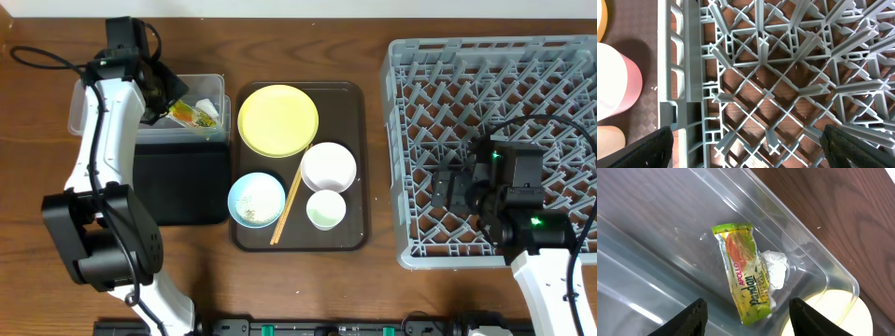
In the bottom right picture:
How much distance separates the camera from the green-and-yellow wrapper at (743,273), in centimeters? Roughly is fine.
20 cm
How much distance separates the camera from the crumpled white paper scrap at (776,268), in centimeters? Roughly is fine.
21 cm
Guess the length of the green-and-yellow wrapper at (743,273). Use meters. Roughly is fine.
0.13 m
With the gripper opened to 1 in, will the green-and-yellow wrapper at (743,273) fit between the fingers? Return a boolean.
false
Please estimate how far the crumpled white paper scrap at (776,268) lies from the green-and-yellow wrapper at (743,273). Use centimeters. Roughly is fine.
5 cm
